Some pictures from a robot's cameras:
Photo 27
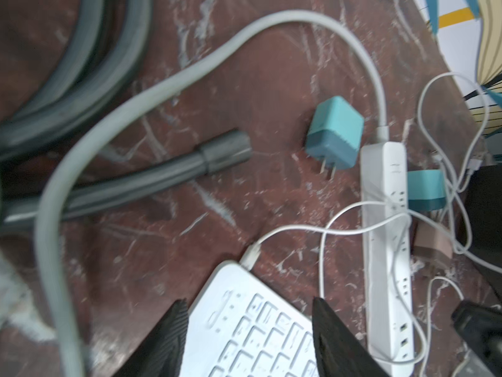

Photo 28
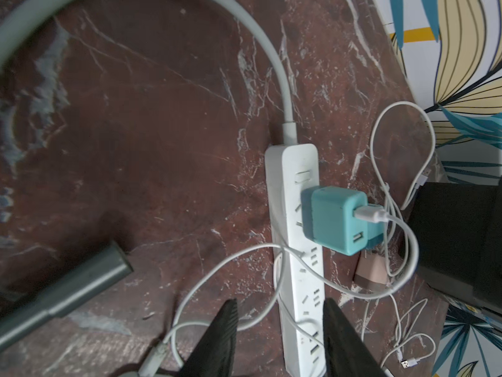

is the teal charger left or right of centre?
right
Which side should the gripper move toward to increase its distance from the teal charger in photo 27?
left
